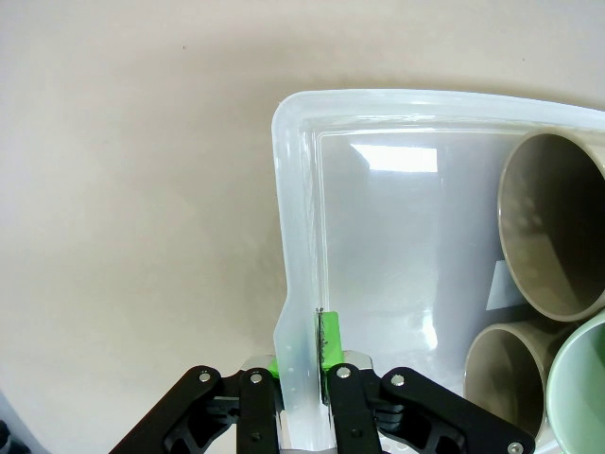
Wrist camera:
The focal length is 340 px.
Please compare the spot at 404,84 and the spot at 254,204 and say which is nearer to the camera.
The spot at 404,84.

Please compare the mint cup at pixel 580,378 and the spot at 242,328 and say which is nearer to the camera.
The mint cup at pixel 580,378.

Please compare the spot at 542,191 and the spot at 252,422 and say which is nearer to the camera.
The spot at 252,422.

